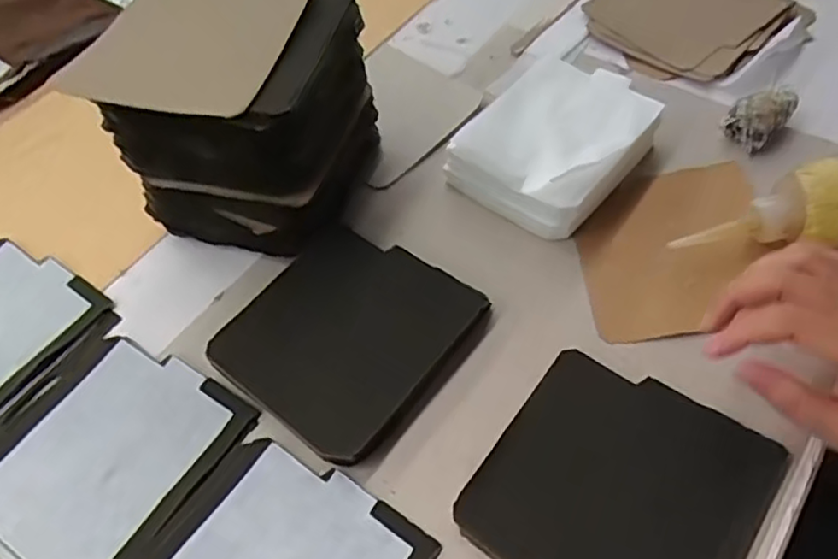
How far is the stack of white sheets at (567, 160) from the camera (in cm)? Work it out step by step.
Endpoints: (617, 73), (490, 210)
True size ≈ 13.6 cm
Size in pixels = √((617 − 490)² + (210 − 73)²) = 187 px
Focal length ≈ 650 px
Distance = focal length × true size ÷ size in pixels = 650 × 13.6 ÷ 187 = 47.3 cm
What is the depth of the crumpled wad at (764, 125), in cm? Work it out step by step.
Endpoints: (787, 88), (733, 143)
True size ≈ 5.7 cm
Size in pixels = √((787 − 733)² + (143 − 88)²) = 77 px
Distance = focal length × true size ÷ size in pixels = 650 × 5.7 ÷ 77 = 48.1 cm
